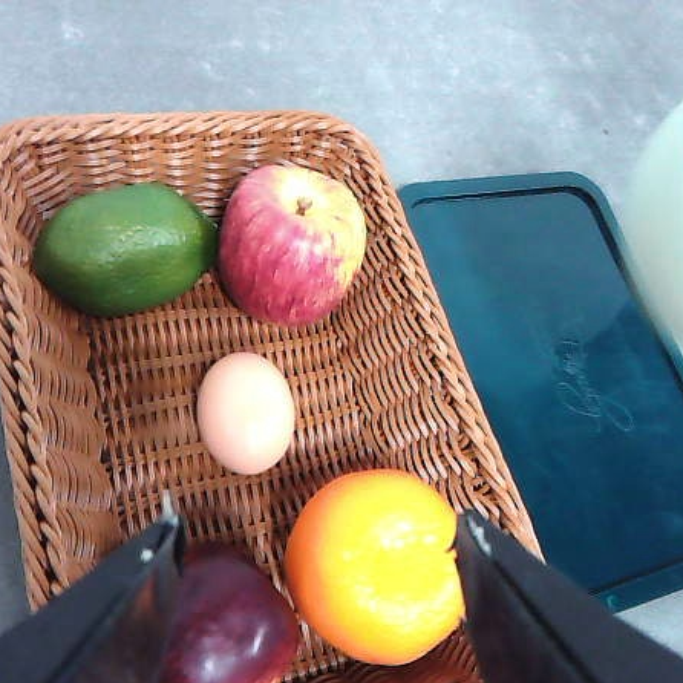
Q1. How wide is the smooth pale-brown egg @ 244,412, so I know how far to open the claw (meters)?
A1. 0.043 meters

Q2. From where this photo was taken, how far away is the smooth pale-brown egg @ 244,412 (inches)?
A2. 12.0 inches

